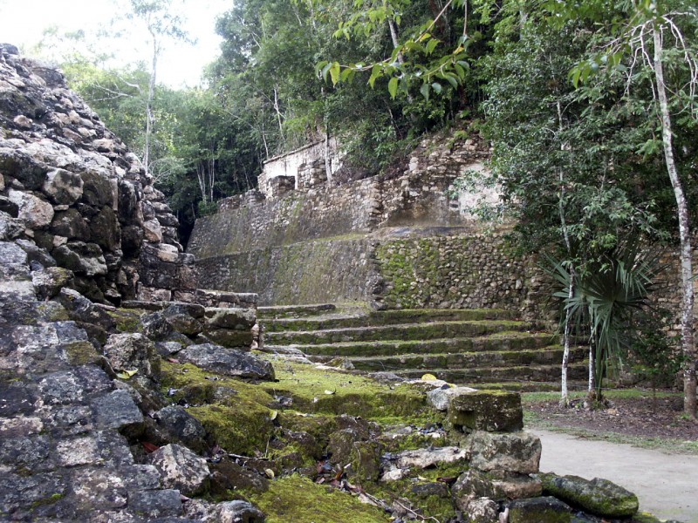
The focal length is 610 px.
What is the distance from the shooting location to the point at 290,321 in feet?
37.6

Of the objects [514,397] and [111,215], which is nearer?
[514,397]

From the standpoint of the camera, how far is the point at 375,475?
3035mm

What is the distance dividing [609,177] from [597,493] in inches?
275

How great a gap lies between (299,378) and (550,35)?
748cm

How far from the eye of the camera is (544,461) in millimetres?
5086

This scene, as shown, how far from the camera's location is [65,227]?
4.27m

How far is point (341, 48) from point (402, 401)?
46.2 ft

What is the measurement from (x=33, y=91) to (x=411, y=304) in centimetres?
839

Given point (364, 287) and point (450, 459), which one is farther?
point (364, 287)

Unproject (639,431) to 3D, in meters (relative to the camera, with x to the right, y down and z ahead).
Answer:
(3.48, 2.03, 7.29)

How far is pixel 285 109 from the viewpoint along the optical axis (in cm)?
2311

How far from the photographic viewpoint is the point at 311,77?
1756cm

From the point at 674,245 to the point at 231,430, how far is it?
9.47m

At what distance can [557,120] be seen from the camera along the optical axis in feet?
31.4

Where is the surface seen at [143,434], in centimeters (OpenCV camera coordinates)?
(-79, 66, 234)

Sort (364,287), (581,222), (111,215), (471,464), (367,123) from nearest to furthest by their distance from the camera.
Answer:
1. (471,464)
2. (111,215)
3. (581,222)
4. (364,287)
5. (367,123)

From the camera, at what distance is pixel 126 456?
2113 millimetres

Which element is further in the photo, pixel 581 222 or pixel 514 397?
pixel 581 222

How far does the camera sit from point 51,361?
2418 millimetres

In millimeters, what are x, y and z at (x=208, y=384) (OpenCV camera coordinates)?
(-749, 661, 3268)

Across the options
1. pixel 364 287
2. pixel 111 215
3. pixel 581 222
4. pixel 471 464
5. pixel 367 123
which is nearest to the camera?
pixel 471 464

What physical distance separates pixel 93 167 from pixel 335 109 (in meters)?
12.5
